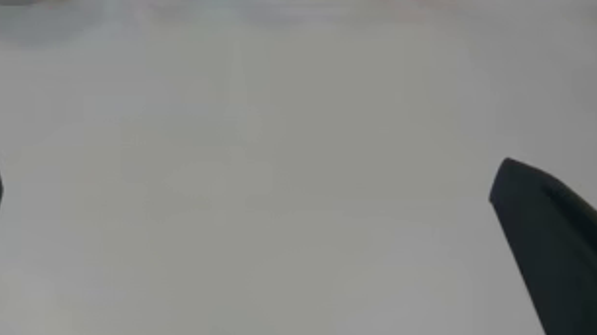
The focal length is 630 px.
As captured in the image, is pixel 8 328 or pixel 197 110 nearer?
pixel 8 328

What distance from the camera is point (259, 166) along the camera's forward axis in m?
0.344

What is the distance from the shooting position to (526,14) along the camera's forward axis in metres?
0.512

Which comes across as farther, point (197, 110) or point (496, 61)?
point (496, 61)

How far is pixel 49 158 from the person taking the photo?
1.085ft

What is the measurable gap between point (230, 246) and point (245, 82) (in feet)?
0.462

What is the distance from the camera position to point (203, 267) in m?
0.286

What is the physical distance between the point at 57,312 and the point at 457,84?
289mm

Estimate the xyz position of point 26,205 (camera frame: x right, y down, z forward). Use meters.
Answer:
(-0.138, 0.019, 0.302)

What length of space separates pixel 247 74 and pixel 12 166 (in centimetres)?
16.2

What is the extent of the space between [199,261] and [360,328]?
0.078 m

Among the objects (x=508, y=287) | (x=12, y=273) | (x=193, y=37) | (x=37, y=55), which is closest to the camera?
(x=12, y=273)

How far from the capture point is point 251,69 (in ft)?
1.373

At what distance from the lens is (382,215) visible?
1.071 ft

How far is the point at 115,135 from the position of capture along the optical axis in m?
0.352

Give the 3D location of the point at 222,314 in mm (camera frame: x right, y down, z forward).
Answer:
(-33, 64, 268)

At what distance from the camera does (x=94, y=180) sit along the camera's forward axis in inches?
12.65

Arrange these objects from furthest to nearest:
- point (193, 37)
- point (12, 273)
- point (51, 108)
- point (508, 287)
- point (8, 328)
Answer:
point (193, 37)
point (51, 108)
point (508, 287)
point (12, 273)
point (8, 328)

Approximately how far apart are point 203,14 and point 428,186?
0.730ft

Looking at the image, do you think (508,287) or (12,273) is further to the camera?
(508,287)

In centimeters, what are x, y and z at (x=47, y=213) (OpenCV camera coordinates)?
(-12.6, 2.3, 30.0)

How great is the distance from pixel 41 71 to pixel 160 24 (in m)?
0.098

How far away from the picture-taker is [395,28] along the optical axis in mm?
478
